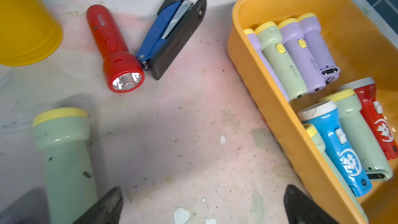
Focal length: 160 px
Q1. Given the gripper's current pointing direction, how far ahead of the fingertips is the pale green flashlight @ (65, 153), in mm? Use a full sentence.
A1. The approach-axis offset between the TCP and the pale green flashlight @ (65, 153) is 55 mm.

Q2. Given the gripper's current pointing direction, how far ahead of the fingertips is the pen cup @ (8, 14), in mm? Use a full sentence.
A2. The approach-axis offset between the TCP and the pen cup @ (8, 14) is 128 mm.

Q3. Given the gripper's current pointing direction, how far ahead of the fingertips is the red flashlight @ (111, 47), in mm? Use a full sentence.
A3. The approach-axis offset between the TCP and the red flashlight @ (111, 47) is 147 mm.

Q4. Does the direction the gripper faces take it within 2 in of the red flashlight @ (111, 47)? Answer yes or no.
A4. No.

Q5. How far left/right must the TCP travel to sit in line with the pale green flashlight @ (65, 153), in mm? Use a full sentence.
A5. For the fingers to line up with the pale green flashlight @ (65, 153), the hand should shift 133 mm left.

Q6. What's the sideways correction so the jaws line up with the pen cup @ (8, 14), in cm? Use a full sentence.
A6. The left-right offset of the pen cup @ (8, 14) with respect to the end effector is 20.5 cm left.

